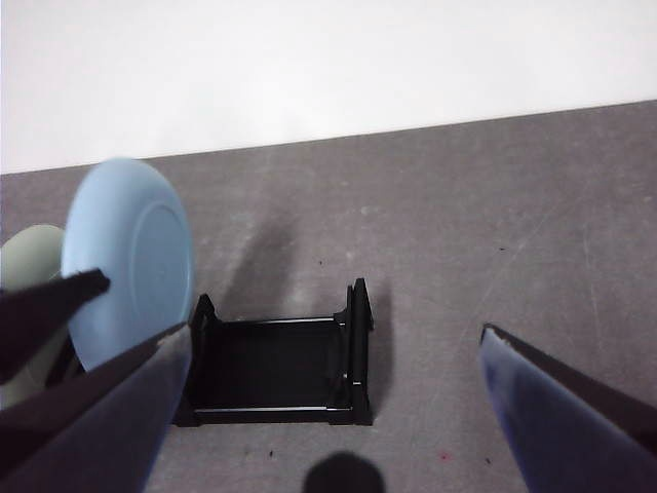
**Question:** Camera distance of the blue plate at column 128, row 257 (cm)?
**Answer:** 34.0 cm

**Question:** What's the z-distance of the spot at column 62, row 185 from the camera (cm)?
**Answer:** 82.1 cm

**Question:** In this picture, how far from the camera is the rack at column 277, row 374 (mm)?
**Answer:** 489 mm

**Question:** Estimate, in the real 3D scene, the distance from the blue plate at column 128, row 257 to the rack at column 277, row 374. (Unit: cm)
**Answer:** 21.6 cm

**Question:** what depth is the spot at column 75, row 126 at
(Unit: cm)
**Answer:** 81.1 cm

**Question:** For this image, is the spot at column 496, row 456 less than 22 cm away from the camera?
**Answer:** no

